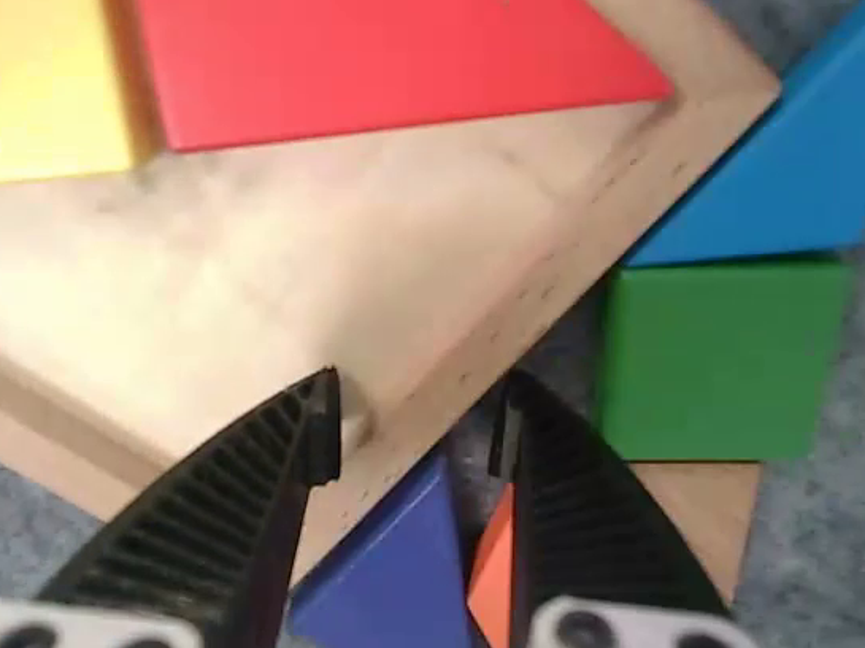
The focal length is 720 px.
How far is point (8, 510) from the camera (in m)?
0.139
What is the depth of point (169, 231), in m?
0.114
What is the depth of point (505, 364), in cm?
11.5
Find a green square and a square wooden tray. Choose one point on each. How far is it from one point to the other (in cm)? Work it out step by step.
Green square: at (719, 350), depth: about 11.3 cm
Square wooden tray: at (81, 326), depth: about 12.1 cm
Difference in the image plane: about 10.3 cm
Depth difference = 12.1 - 11.3 = 0.8 cm
Straight-line distance = sqrt(difference in the image plane^2 + depth difference^2) = sqrt(10.3^2 + 0.8^2) = 10.3 cm
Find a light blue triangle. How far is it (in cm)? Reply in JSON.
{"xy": [789, 191], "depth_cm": 10.3}
